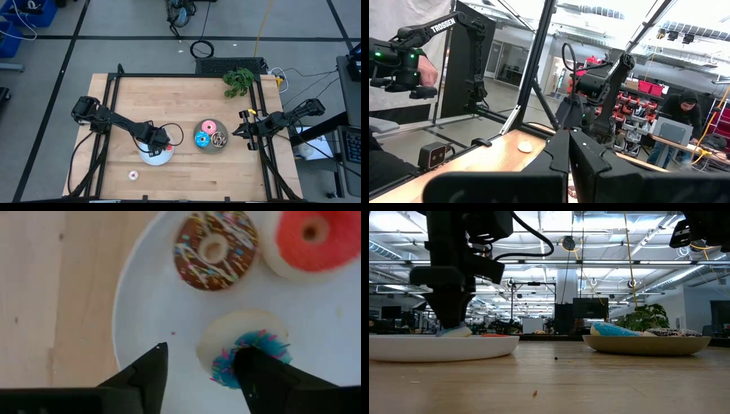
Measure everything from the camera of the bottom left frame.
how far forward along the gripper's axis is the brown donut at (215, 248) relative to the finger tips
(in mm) 10 mm
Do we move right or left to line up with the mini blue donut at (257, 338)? right
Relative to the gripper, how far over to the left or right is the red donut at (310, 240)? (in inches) 2.1 in right
